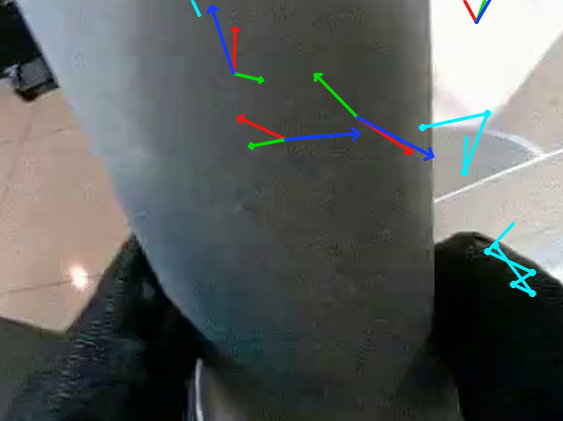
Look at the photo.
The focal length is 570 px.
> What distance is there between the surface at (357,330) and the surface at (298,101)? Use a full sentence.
Measured point to point, the surface at (357,330) and the surface at (298,101) are 3 cm apart.
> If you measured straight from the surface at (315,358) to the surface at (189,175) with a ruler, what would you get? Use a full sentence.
The distance separating the surface at (315,358) and the surface at (189,175) is roughly 3 cm.
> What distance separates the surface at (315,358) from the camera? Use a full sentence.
The image puts the surface at (315,358) at a depth of 8 cm.
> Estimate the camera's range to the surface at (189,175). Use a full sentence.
Seen from the camera, the surface at (189,175) lies at a depth of 7 cm.
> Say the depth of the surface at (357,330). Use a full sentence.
The surface at (357,330) is at a depth of 8 cm.
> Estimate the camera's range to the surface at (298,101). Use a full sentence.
The range from the camera to the surface at (298,101) is 6 cm.
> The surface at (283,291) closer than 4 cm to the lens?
no
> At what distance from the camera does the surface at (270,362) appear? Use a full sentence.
From where the picture was taken, the surface at (270,362) is about 8 cm away.
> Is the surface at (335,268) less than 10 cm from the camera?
yes
